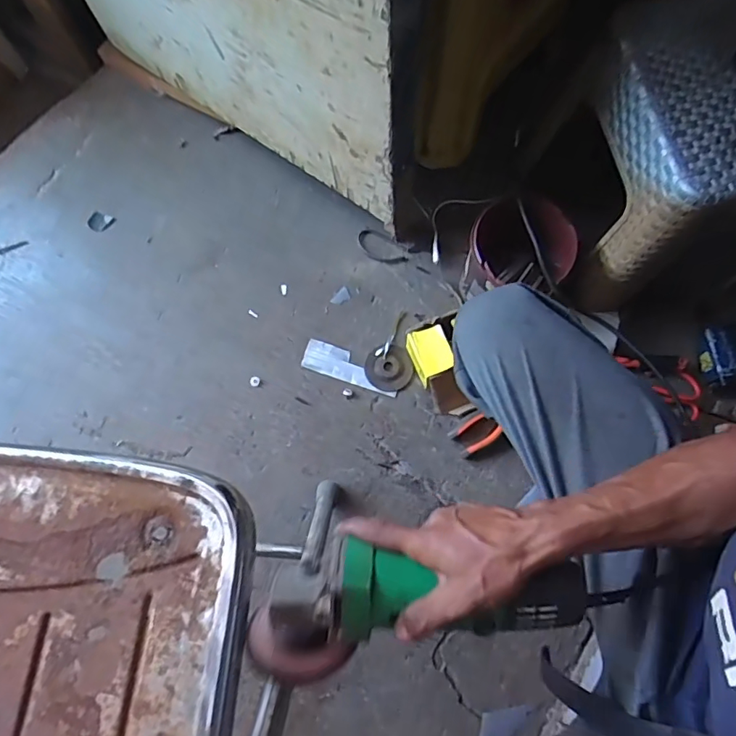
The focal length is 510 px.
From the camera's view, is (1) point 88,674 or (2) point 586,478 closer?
(1) point 88,674

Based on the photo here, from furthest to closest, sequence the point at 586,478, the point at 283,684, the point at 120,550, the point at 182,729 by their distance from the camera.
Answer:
the point at 586,478, the point at 283,684, the point at 120,550, the point at 182,729

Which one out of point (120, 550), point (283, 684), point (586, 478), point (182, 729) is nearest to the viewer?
point (182, 729)

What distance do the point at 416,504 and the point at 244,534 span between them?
417 millimetres

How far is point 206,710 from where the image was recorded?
308 millimetres

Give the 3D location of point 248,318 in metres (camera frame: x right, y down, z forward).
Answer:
(-0.186, -0.077, 0.809)

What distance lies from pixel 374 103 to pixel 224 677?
21.73 inches

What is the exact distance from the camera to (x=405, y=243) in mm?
846

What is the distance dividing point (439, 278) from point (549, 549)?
536 millimetres

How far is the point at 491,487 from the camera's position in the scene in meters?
0.74

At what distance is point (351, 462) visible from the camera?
748 mm

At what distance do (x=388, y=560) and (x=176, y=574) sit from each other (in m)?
0.16

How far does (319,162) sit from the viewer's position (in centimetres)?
75.9

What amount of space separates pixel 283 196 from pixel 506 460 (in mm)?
547

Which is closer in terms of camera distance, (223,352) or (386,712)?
(386,712)

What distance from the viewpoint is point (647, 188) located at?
589 mm

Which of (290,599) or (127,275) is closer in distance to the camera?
(290,599)

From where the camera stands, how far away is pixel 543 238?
0.77 m

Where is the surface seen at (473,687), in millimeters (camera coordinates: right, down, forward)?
(139, 421, 670)

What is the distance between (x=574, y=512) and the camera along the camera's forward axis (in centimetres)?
38.0

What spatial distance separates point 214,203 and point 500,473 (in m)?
0.62

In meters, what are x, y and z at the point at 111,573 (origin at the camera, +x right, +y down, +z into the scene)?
(-0.164, 0.132, 0.335)

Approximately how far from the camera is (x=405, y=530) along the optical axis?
1.362 ft
